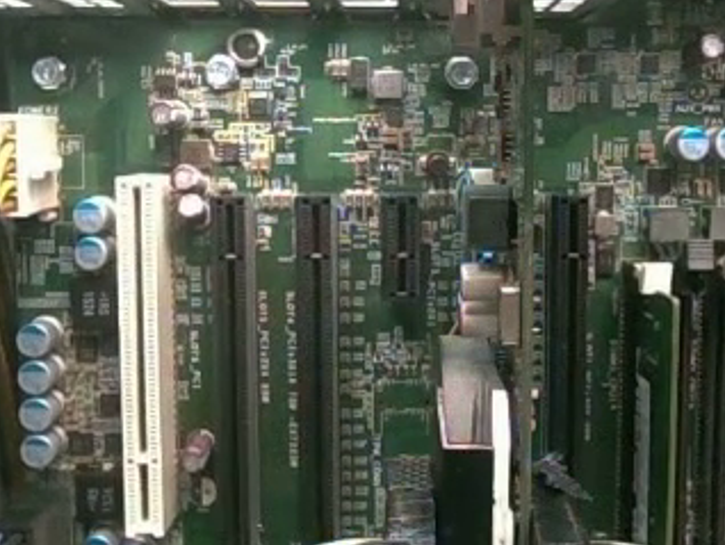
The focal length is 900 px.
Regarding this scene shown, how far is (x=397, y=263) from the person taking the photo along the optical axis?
0.720 feet

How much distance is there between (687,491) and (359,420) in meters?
0.09

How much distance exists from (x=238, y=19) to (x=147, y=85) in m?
0.03

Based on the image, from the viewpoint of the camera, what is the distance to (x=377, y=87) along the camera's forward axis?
0.709 ft

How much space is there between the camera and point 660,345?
0.655ft

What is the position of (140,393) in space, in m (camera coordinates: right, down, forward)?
(-0.052, 0.028, 0.220)

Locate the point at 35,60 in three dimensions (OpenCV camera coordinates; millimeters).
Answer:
(-79, -52, 221)

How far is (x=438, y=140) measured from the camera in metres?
0.22

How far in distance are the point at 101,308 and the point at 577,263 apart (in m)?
0.12

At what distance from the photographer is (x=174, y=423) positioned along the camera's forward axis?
0.23m

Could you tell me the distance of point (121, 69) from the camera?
22.0cm

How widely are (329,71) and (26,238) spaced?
0.09m

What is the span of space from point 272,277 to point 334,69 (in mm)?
53

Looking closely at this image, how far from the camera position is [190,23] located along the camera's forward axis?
218 millimetres

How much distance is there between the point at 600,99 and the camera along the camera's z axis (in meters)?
0.22

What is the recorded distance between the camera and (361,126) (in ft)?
0.72

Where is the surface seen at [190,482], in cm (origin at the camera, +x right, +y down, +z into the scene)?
(-4.3, 5.2, 23.3)

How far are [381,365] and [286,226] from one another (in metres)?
0.04
